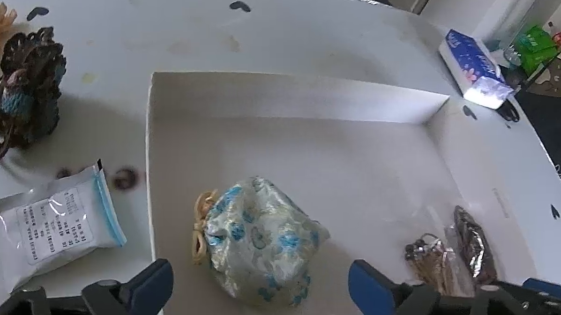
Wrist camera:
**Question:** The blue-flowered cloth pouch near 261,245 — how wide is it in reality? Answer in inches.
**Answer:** 3.6

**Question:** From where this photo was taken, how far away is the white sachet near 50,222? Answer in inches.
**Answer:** 8.2

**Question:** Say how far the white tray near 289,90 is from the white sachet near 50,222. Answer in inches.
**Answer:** 8.5

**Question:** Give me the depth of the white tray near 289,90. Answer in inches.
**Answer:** 11.5

